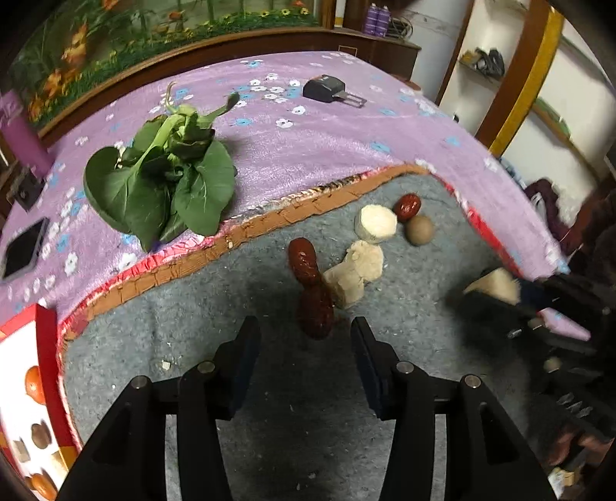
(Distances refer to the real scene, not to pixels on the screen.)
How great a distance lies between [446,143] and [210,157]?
275 mm

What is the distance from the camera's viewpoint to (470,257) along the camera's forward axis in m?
0.158

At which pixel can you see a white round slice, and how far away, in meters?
(375,224), 0.150 meters

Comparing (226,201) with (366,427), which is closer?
(366,427)

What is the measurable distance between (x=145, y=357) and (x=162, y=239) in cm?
8.1

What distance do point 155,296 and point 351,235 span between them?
0.137 meters

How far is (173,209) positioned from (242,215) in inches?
2.09

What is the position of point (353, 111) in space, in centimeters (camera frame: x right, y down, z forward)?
(6.1, -18.8, 25.4)

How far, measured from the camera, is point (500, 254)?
0.160 metres

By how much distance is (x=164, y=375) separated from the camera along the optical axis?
0.110 meters

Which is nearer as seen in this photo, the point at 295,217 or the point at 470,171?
the point at 295,217

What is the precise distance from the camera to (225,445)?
0.096m

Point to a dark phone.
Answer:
(25, 249)

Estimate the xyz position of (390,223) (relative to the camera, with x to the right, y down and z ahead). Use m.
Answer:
(0.057, -0.025, 0.152)

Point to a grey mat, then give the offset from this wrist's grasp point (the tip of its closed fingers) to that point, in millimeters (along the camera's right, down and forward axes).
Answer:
(216, 308), offset (-52, -6, 1)

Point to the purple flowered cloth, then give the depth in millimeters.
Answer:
(308, 147), 210 millimeters

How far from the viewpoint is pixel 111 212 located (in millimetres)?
110

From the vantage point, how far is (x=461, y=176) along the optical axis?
0.691 ft

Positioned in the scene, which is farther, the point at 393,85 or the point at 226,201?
the point at 393,85

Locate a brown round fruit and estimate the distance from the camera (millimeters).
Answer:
(420, 229), 148 millimeters

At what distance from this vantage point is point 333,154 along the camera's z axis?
0.674ft

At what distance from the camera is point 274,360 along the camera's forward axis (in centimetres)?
12.2
